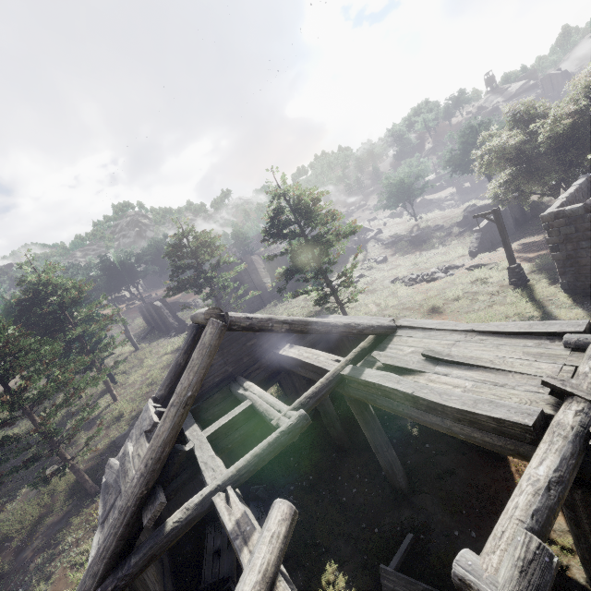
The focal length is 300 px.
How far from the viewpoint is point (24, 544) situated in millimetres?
12164

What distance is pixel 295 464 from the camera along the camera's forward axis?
1153cm

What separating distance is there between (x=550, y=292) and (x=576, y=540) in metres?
15.0

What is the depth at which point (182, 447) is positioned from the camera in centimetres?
612

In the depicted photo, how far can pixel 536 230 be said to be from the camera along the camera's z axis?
98.1ft

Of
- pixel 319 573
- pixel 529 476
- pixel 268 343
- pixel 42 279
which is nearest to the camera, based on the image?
pixel 529 476

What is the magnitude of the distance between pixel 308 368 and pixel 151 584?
21.6ft

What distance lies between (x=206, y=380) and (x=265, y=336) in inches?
109

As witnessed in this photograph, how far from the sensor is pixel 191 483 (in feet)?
34.3

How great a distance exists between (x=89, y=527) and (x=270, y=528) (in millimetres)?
12357

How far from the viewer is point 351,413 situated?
41.1 ft

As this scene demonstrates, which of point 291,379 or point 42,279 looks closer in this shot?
point 291,379

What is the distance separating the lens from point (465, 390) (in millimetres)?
5539

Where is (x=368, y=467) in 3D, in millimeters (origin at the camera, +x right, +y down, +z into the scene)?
(2529, 5933, 10180)

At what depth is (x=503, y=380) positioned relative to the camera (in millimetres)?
5328

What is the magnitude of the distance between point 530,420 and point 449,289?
17804mm

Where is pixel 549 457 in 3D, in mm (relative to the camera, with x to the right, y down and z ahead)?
(3197, 2036, 3713)

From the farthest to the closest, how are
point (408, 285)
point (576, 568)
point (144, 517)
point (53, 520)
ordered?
point (408, 285)
point (53, 520)
point (576, 568)
point (144, 517)

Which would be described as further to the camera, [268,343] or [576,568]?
[268,343]

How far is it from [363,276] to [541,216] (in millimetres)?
20234

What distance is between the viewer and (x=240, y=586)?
3.68m

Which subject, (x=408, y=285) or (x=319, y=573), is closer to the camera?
(x=319, y=573)

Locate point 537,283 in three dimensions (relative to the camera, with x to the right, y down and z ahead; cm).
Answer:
(1396, -66, 1702)
